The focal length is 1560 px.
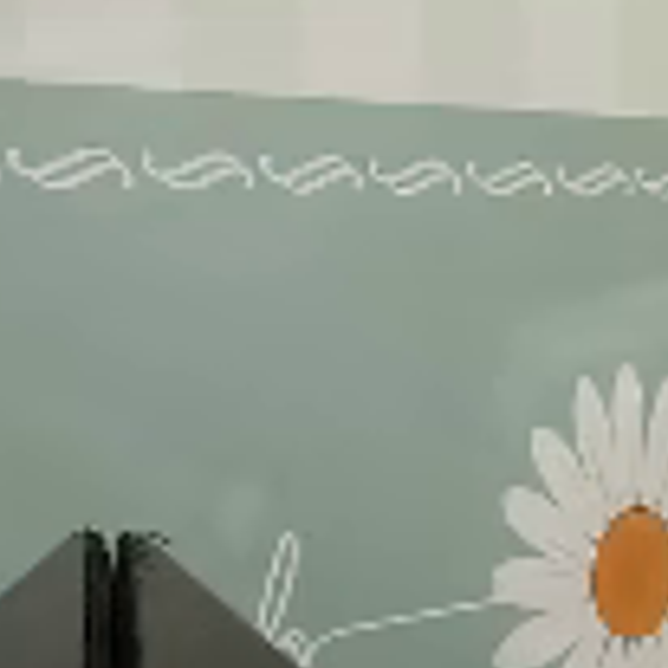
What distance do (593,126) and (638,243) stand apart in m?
0.038

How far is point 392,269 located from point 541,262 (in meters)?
0.055

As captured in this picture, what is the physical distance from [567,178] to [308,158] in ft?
0.305

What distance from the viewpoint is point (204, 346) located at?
14.29 inches

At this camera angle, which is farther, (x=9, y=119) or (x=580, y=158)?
(x=580, y=158)

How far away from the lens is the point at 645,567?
46.7 centimetres

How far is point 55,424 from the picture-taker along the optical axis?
0.337 meters

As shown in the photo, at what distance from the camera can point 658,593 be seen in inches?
18.54

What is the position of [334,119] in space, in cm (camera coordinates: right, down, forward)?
(0.0, -5.3, 38.9)

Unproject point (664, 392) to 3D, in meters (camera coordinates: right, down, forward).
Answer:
(0.096, 0.017, 0.472)

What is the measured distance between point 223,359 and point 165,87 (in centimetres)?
6.5

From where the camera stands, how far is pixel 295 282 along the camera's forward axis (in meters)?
0.381

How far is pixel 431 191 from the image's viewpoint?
0.411 m

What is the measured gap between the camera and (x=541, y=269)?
0.438 meters

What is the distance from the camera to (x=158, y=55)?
1.164 feet

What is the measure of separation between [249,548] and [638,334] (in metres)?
0.151

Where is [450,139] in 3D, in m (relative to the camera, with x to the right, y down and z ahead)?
(0.030, -0.051, 0.416)

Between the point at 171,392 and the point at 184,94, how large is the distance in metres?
0.069

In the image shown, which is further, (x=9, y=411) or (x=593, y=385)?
(x=593, y=385)

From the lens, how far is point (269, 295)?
1.234 feet
